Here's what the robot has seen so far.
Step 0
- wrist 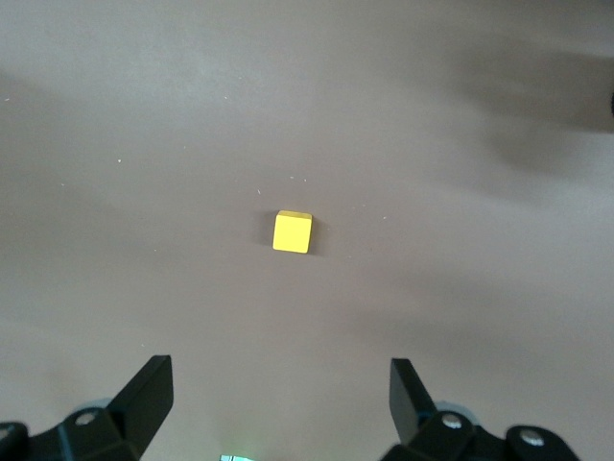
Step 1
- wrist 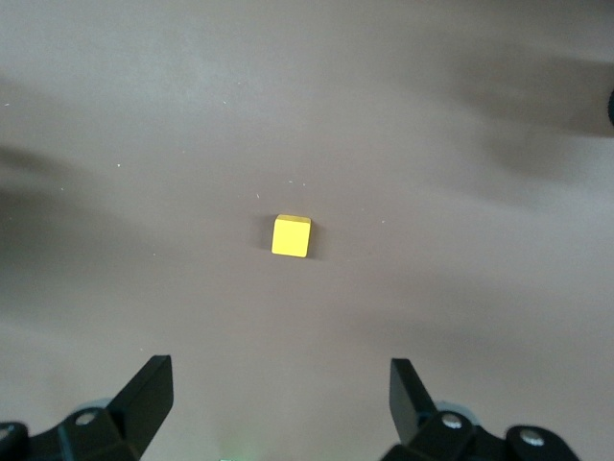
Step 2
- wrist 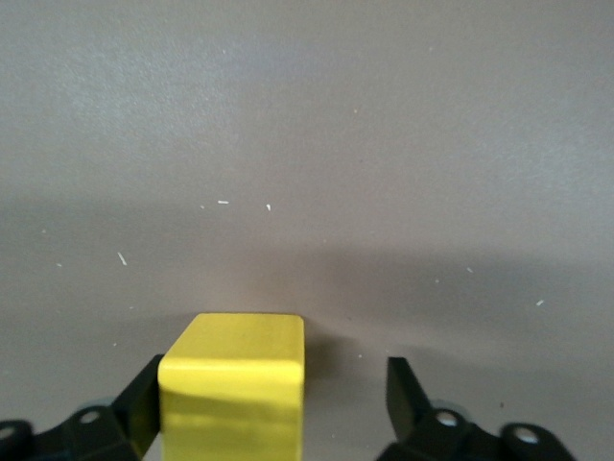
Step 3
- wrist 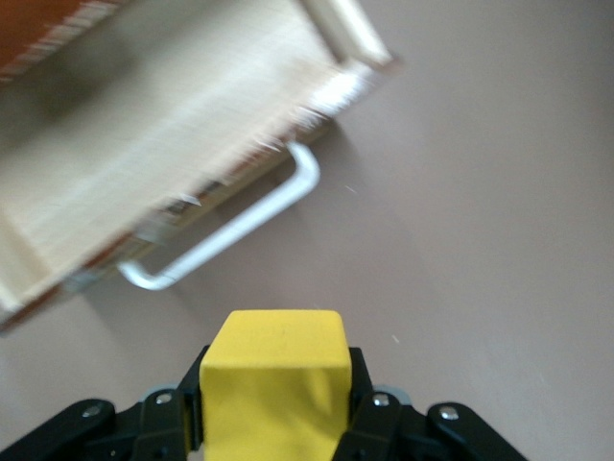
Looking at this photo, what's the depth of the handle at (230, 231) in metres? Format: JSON {"value_m": 0.285}
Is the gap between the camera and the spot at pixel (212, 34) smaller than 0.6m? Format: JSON {"value": true}
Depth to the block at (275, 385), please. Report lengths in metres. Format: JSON {"value_m": 0.121}
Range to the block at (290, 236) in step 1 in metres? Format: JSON {"value_m": 0.526}
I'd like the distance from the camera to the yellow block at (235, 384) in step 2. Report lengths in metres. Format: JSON {"value_m": 0.127}
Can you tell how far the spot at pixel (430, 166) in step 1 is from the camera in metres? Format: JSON {"value_m": 0.542}
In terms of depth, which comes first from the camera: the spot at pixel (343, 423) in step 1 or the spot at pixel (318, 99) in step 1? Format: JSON {"value": "spot at pixel (318, 99) in step 1"}
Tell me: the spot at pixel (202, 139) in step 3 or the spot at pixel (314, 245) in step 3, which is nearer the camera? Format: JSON {"value": "spot at pixel (202, 139) in step 3"}
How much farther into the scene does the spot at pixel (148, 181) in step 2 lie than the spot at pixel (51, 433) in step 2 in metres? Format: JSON {"value_m": 0.059}
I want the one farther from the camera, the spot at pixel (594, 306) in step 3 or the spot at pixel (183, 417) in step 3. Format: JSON {"value": "spot at pixel (594, 306) in step 3"}
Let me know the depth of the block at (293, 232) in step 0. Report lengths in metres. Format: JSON {"value_m": 0.525}
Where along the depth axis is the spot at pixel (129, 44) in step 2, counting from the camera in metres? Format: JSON {"value_m": 0.157}
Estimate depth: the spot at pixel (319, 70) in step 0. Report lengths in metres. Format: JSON {"value_m": 0.523}
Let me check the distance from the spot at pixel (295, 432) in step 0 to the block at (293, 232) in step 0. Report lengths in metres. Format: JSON {"value_m": 0.372}
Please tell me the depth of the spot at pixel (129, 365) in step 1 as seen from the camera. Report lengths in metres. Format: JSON {"value_m": 0.637}
